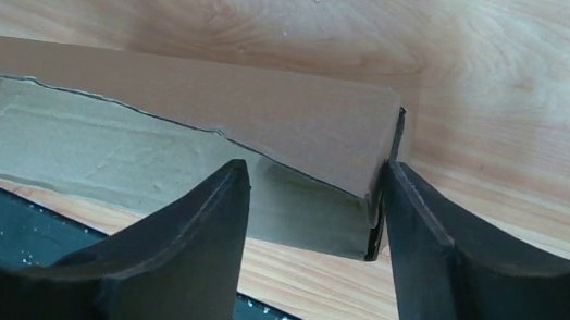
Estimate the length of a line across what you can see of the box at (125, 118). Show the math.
Actual span ≈ 5.9 cm
Edge pixels: (110, 204), (137, 53)
Apparent span = √((137 − 110)² + (204 − 53)²) = 153 px
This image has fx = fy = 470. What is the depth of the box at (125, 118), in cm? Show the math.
Distance = focal length × actual span ÷ apparent span = 470 × 5.9 ÷ 153 = 18.1 cm
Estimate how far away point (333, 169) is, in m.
0.135
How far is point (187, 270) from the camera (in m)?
0.084
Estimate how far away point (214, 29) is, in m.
0.255
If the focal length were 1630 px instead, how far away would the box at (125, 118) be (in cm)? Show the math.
Distance = focal length × actual span ÷ apparent span = 1630 × 5.9 ÷ 153 = 62.9 cm
